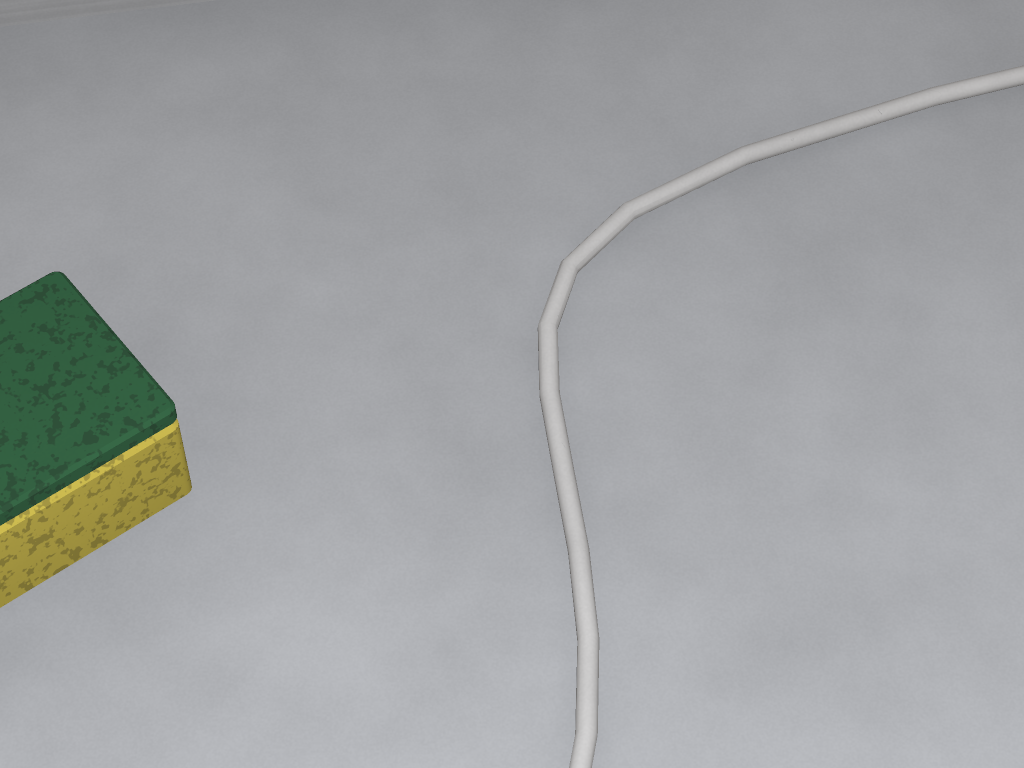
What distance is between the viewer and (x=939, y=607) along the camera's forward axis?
60.0 cm

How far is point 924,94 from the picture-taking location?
2.279 ft

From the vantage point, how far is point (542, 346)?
2.113 feet

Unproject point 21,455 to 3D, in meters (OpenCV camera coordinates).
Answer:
(-0.116, 0.017, 0.586)

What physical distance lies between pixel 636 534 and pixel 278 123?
0.556 feet

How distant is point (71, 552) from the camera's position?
1.988ft

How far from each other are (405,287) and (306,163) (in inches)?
2.09

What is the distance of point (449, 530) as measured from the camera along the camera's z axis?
0.616 metres

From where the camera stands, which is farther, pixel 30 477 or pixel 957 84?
pixel 957 84

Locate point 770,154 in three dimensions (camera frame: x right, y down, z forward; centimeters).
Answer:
(7.1, -6.3, 68.5)

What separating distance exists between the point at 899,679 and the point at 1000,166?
0.550ft

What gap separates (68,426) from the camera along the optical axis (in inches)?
23.26

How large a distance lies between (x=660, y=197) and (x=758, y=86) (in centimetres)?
5.4

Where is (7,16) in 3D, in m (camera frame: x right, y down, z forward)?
(-0.147, -0.107, 0.721)

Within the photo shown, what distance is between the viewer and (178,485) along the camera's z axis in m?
0.616

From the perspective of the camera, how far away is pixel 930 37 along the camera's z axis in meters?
0.715

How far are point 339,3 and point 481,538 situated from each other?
0.631 ft

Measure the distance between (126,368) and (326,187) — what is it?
10.6 centimetres

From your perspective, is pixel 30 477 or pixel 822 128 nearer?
pixel 30 477

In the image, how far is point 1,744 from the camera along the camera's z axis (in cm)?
58.2
